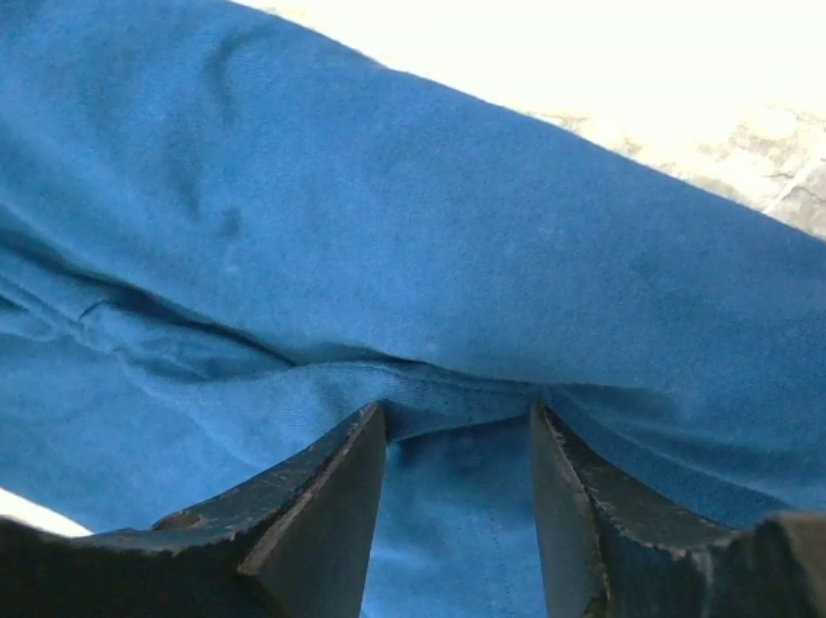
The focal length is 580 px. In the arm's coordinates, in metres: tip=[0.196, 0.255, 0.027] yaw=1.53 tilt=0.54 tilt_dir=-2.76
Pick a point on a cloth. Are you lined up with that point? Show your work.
Cloth: at (266, 233)
Where the gripper would land: (454, 418)
Gap right in the image: about -0.042 m
Gap up in the image: about 0.048 m
Image right, in the arm's axes = (cos(yaw), sin(yaw)) = (cos(1.53), sin(1.53)) = (0.041, 0.999)
Image up, in the arm's axes = (-sin(yaw), cos(yaw)) = (-0.999, 0.041)
Move = gap right * image right + gap up * image up = -0.042 * (0.041, 0.999) + 0.048 * (-0.999, 0.041) = (-0.050, -0.040) m
Goal = tip + move = (0.196, 0.255) + (-0.050, -0.040) = (0.146, 0.215) m
Length of the move = sqrt((-0.050)^2 + (-0.040)^2) = 0.064 m
Lined up (within 0.02 m)? 0.064 >= 0.02, so no
